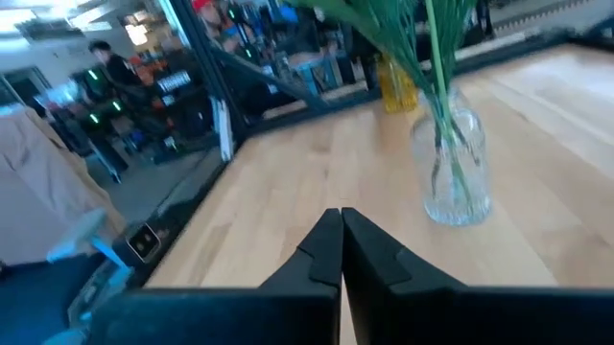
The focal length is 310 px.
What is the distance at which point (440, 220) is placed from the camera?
12.29 inches

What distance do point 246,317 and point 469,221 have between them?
312mm

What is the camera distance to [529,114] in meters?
0.426

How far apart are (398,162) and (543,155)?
0.163m

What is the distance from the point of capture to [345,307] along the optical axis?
0.266m

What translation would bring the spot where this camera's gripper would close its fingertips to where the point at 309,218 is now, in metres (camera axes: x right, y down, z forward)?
(-0.006, 0.042, 0.284)

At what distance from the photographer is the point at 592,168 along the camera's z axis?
30.3 centimetres

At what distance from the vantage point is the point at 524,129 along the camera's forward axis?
39.9 cm

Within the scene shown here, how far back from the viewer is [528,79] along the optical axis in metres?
0.523

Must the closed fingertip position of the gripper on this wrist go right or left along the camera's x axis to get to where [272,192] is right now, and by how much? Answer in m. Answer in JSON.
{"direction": "left", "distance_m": 0.061}

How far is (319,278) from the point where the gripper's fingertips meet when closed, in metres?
0.050

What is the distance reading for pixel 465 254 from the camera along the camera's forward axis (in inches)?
10.59

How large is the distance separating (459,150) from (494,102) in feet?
0.953

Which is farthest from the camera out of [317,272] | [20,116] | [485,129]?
[20,116]

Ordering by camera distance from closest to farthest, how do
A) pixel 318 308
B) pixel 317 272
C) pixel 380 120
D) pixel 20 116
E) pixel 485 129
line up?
1. pixel 318 308
2. pixel 317 272
3. pixel 485 129
4. pixel 380 120
5. pixel 20 116

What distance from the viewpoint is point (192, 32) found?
27.57 inches

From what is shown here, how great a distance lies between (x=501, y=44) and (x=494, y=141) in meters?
0.441

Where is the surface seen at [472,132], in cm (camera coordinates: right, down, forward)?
(14.5, -3.2, 27.0)

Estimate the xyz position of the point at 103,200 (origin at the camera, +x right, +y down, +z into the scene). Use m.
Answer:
(-0.797, 0.122, 1.218)

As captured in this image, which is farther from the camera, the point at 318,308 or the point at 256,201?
the point at 256,201

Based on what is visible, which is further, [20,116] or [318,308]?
[20,116]

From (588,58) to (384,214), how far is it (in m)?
0.473

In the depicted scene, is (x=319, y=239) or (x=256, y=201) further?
(x=256, y=201)

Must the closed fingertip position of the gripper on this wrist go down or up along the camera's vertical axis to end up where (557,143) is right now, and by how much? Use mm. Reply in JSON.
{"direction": "up", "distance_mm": 49}

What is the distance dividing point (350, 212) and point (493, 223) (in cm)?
25.0

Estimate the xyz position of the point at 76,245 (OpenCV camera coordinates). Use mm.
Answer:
(-757, 251, 1020)

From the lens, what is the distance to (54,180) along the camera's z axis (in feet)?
3.635
